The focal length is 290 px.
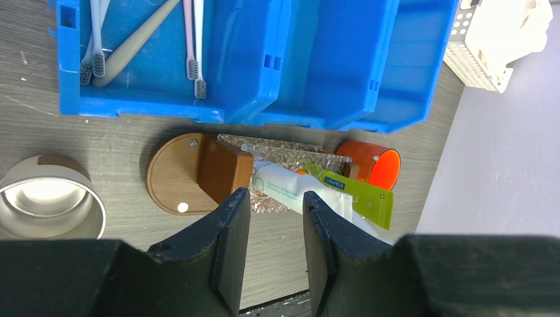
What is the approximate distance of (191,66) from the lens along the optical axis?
12.10 inches

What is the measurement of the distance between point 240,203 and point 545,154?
0.804 meters

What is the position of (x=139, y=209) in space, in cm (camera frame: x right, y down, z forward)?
(-16.3, 5.7, 33.0)

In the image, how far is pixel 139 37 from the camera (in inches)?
10.59

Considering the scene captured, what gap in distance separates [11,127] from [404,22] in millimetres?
519

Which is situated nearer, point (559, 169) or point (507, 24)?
point (507, 24)

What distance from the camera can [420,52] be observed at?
0.438 metres

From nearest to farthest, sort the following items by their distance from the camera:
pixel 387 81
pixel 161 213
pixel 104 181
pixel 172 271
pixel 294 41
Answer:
pixel 172 271, pixel 104 181, pixel 161 213, pixel 294 41, pixel 387 81

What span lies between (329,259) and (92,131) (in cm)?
29.3

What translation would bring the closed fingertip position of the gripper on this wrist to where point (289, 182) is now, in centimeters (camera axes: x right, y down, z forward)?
(1.2, 0.3, 12.1)

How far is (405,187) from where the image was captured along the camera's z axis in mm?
708

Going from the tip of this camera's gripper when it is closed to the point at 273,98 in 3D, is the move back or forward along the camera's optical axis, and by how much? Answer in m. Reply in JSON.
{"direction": "forward", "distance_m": 0.113}

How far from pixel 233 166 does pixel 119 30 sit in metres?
0.167

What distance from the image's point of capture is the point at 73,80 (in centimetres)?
18.1

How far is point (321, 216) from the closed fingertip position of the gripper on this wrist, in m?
0.051

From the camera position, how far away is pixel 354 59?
352 mm

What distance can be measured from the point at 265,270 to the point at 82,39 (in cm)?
40.8

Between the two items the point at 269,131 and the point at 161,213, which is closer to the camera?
the point at 161,213

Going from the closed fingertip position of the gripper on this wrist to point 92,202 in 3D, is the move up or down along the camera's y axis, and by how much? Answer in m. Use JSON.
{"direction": "down", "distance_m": 0.021}

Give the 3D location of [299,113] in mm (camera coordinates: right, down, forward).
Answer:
(26, -61, 375)

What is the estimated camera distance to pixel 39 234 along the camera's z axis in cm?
25.2

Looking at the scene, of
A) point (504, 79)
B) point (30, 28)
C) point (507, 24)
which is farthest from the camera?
point (504, 79)

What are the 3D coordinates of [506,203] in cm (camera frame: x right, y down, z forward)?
(54.7, 10.3, 68.1)

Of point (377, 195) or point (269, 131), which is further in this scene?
point (269, 131)

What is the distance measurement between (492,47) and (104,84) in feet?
2.321

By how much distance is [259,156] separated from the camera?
319 mm

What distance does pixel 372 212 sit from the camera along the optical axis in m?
0.313
